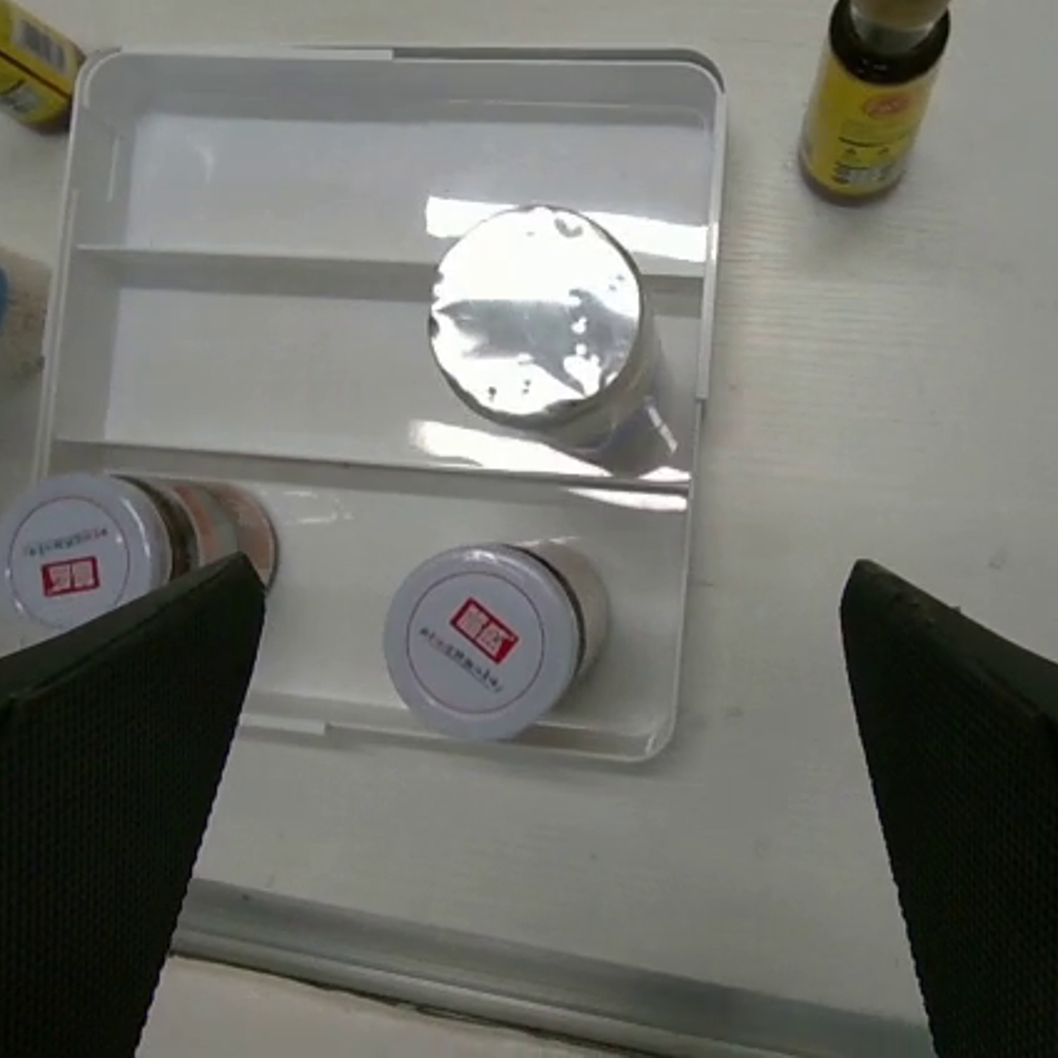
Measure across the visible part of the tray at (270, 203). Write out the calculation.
Real span ≈ 27.7 cm
Edges: (347, 728), (403, 49)
Span in the image = √((403 − 347)² + (728 − 49)²) = 681 px
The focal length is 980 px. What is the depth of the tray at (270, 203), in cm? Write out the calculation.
Distance from the camera = focal length × real span / span in the image = 980 × 27.7 / 681 = 39.9 cm
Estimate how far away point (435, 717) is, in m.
0.308
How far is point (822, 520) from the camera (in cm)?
39.0
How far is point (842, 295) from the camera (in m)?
0.395
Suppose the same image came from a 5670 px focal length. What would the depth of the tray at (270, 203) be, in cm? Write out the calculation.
Distance from the camera = focal length × real span / span in the image = 5670 × 27.7 / 681 = 230.6 cm
